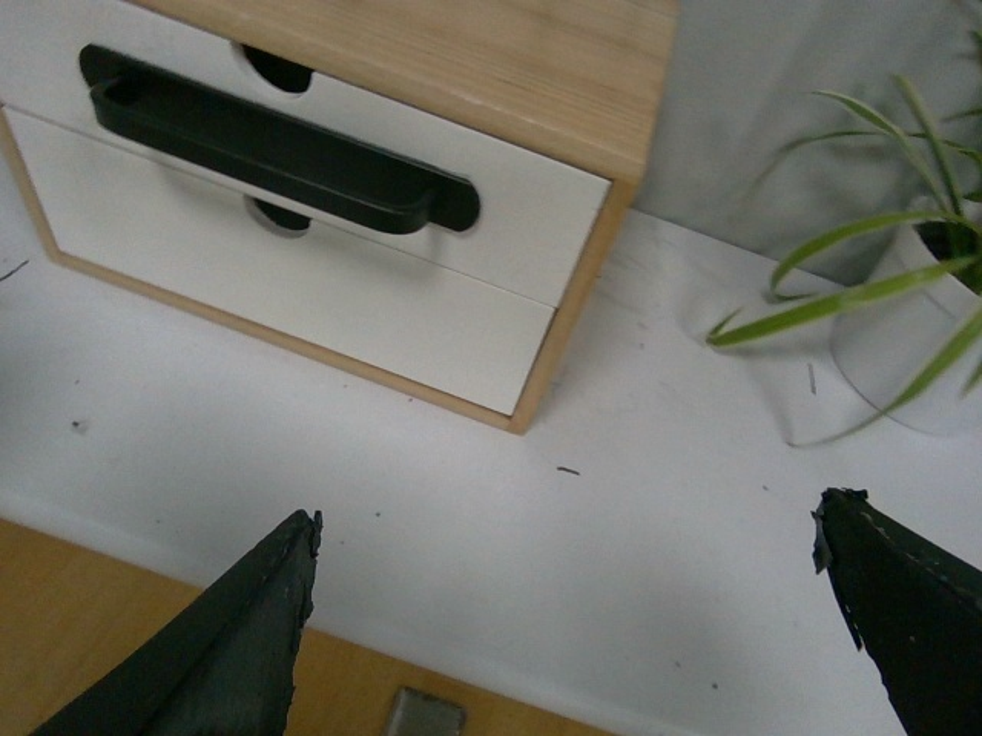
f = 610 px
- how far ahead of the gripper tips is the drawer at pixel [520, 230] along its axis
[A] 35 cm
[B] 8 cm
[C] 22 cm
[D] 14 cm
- C
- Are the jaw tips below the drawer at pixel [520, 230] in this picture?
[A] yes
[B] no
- A
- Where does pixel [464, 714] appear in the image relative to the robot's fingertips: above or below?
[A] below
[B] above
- A
